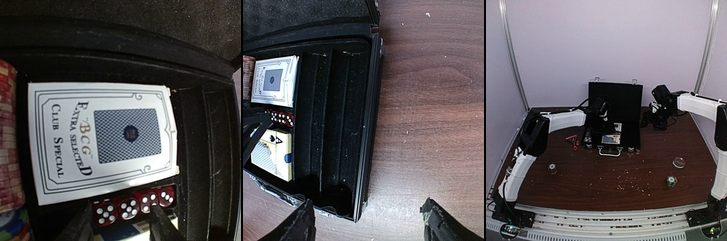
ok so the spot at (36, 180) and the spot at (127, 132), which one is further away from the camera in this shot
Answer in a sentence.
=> The spot at (127, 132) is further away.
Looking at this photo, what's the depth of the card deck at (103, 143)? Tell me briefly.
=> 8.9 cm, roughly.
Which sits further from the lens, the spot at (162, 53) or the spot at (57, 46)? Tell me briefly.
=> Looks like the spot at (162, 53).
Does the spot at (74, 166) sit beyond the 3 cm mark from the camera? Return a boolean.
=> True
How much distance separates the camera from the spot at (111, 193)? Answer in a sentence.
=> The camera is 9.7 cm from the spot at (111, 193).
